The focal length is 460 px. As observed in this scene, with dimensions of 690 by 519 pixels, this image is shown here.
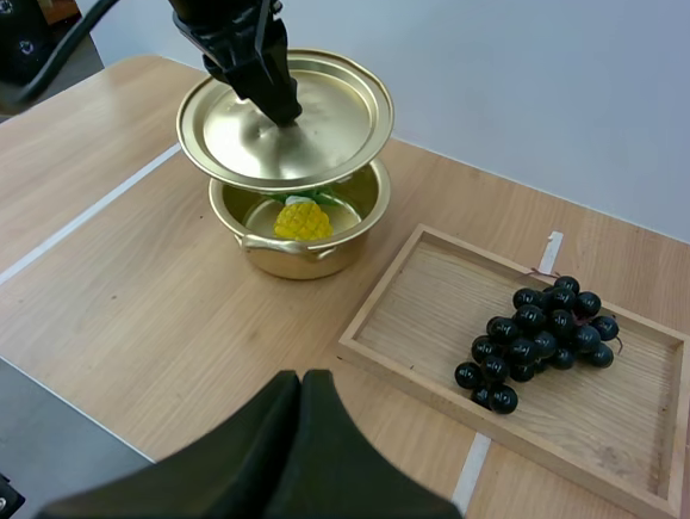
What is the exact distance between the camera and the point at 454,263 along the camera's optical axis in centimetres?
44.9

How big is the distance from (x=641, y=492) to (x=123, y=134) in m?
0.637

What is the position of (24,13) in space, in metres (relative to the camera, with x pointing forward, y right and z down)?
(1.764, -1.205, -0.924)

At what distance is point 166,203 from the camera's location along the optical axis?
19.95 inches

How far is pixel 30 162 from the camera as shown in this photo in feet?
1.784

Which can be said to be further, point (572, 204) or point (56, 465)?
point (56, 465)

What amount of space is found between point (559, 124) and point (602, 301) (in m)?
0.190

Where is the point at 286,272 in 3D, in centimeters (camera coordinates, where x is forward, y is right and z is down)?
(42.4, -5.3, 1.2)

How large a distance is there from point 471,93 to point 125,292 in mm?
407

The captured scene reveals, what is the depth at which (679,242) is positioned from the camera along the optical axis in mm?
486

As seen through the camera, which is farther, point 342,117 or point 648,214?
point 648,214

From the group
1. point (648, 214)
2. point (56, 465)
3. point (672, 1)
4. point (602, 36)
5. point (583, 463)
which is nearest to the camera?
point (583, 463)

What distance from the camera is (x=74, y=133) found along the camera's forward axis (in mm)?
582

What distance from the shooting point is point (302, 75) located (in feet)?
1.341

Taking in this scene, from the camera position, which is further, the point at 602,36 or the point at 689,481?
the point at 602,36

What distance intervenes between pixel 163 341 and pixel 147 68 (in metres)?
0.478

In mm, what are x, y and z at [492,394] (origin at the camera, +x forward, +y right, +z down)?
(328, 107, 97)

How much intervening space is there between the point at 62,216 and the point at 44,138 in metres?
0.151

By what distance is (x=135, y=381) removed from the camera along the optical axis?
37.2cm

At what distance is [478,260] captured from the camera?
44.4 cm

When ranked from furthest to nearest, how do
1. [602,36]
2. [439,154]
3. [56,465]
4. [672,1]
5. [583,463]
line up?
[56,465]
[439,154]
[602,36]
[672,1]
[583,463]

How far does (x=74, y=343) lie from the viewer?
393mm

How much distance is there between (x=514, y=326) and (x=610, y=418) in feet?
0.358
